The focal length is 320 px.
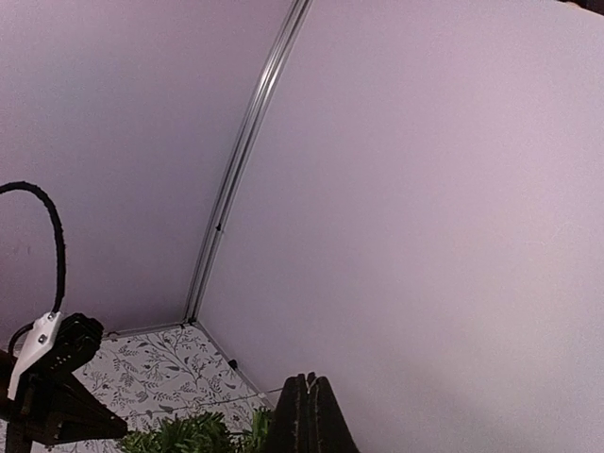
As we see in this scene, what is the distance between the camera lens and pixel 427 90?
18.49 inches

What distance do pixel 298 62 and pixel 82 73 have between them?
1.445 ft

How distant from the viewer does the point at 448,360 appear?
0.437m

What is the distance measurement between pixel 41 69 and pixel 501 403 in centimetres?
89.0

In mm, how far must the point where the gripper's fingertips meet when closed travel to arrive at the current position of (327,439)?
33

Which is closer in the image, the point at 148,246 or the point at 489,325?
the point at 489,325

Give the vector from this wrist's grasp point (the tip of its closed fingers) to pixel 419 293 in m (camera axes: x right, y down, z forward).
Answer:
(0.181, 0.055, 0.384)

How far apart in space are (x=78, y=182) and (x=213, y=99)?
32.1 centimetres

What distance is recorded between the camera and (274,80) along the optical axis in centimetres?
67.9

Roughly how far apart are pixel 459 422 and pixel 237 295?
544mm

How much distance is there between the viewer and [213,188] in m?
0.734

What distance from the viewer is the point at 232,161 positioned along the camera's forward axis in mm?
730

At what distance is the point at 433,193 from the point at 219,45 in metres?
0.497

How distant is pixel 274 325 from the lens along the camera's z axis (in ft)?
2.179

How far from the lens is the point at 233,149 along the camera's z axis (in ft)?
2.379

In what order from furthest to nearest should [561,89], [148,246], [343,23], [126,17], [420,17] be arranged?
[148,246] → [343,23] → [420,17] → [126,17] → [561,89]

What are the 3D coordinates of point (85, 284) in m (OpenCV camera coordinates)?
(-0.473, 0.129, 0.581)

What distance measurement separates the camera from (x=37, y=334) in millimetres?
158

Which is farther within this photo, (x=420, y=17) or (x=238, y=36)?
(x=238, y=36)

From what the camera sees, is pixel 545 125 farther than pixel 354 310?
No

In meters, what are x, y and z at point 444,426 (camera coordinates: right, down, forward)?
(0.234, 0.332, 0.426)

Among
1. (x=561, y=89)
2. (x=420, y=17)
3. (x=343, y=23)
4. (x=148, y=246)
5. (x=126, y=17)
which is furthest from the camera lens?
(x=148, y=246)

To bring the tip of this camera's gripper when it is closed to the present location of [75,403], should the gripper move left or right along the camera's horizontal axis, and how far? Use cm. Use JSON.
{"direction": "left", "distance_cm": 18.2}

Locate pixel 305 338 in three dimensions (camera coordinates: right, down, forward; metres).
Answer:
(0.004, 0.224, 0.611)

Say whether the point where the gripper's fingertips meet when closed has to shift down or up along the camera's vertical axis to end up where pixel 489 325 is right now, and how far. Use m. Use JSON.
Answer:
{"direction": "down", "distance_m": 0.095}

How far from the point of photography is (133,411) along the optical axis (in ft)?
1.567

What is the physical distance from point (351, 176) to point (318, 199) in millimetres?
81
